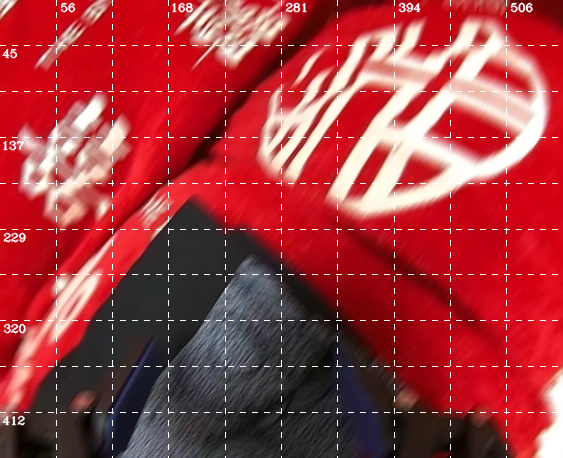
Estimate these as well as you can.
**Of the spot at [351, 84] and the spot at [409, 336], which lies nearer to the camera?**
the spot at [409, 336]

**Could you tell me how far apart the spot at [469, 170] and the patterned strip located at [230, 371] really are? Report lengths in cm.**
roughly 16.1 centimeters

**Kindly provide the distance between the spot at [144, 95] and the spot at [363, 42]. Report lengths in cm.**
roughly 29.6 centimeters

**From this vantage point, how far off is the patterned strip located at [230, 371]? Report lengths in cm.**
roughly 11.0 centimeters

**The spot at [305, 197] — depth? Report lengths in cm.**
roughly 20.0 centimeters

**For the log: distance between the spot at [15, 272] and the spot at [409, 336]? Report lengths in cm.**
roughly 51.8 centimeters

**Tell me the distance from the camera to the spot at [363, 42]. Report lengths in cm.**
roughly 27.0 centimeters

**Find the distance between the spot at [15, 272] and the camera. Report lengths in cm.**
roughly 31.3 centimeters

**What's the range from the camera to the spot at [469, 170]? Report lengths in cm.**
roughly 13.7 centimeters

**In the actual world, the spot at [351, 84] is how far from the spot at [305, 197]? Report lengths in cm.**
roughly 12.8 centimeters

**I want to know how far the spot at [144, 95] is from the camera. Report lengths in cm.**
roughly 35.1 centimeters

